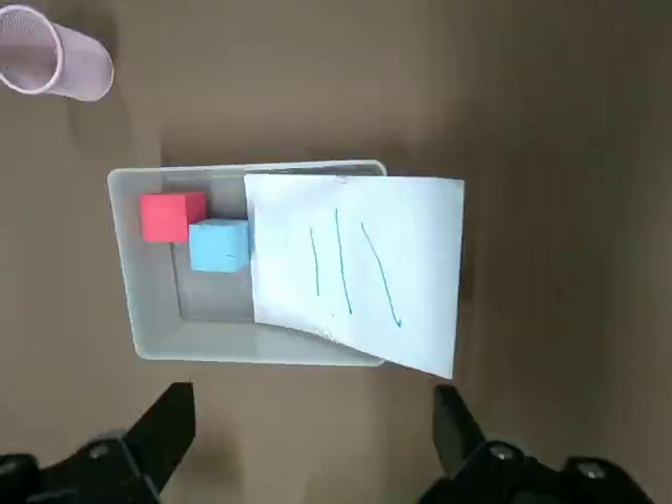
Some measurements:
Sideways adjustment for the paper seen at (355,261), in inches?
0.9 in right to line up with the paper seen at (355,261).
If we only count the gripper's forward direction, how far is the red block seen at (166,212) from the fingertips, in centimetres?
36.3 cm ahead.
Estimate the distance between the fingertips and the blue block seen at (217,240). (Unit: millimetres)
The blue block seen at (217,240) is 393 mm away.
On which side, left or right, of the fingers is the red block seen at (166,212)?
From what I can see, left.
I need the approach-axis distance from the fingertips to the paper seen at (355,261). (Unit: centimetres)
Approximately 33.1 cm.
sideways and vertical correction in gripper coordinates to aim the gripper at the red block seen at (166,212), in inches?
Aligning the claw with the red block seen at (166,212) in the gripper's own frame takes 8.4 in left and 2.4 in up.
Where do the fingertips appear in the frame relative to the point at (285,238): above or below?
The fingertips appear below the point at (285,238) in the frame.
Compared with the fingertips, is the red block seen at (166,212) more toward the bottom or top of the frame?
The red block seen at (166,212) is closer to the top edge than the fingertips.
